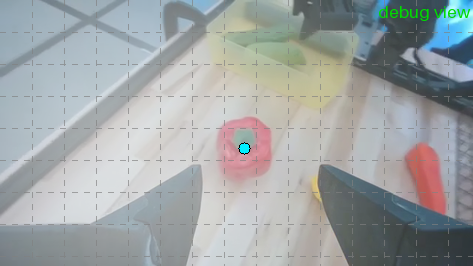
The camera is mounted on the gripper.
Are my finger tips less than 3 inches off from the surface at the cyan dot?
no
